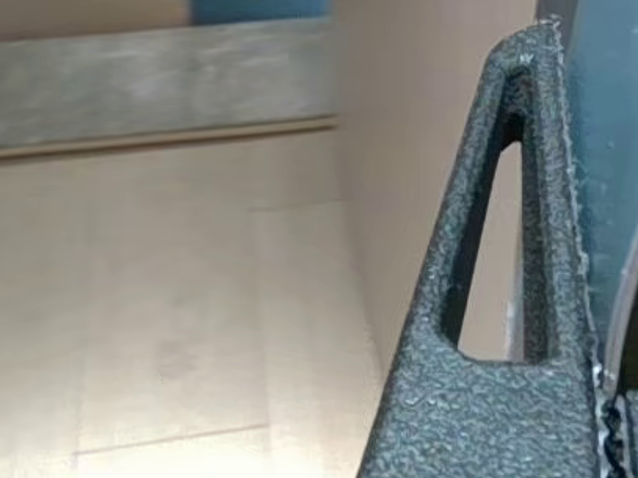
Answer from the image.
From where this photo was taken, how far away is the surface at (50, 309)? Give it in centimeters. Roughly 129.0 cm.
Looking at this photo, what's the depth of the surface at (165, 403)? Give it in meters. Roughly 1.190 m from the viewpoint.
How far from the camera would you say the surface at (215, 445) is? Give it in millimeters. 1151 mm, roughly.
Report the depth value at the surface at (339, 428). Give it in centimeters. About 114.6 cm from the camera.
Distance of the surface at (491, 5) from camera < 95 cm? yep
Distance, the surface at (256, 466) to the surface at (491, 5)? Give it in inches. About 31.6 in, straight-line.
